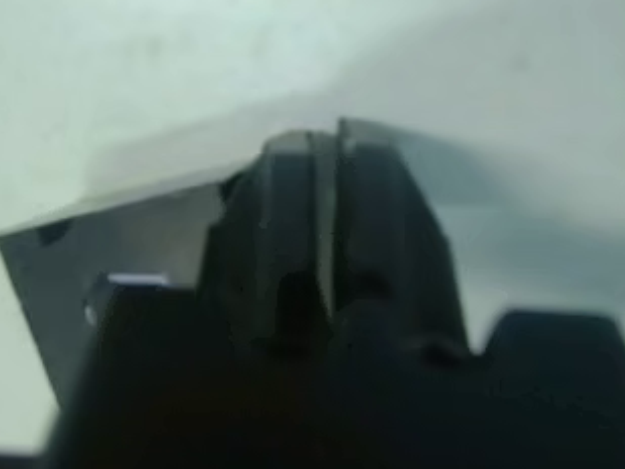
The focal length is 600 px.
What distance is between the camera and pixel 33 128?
0.434 ft

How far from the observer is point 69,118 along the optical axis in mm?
129

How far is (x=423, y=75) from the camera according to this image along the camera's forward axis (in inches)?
4.04

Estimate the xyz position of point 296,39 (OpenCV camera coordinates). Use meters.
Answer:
(-0.003, -0.036, 0.107)

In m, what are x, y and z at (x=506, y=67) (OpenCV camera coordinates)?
(0.033, -0.028, 0.098)

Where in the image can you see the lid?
[102, 290]

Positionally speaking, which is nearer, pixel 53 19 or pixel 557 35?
pixel 557 35

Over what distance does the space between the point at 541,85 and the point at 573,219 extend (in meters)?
0.024

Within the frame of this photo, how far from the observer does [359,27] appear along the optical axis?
0.103 metres

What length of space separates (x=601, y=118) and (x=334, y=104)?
4.6cm

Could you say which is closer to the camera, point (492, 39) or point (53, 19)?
point (492, 39)

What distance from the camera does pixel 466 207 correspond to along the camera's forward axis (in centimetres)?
10.8

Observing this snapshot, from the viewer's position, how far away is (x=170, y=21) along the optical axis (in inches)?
4.48

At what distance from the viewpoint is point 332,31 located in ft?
0.344

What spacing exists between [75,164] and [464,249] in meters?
0.085

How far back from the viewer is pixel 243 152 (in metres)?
0.118
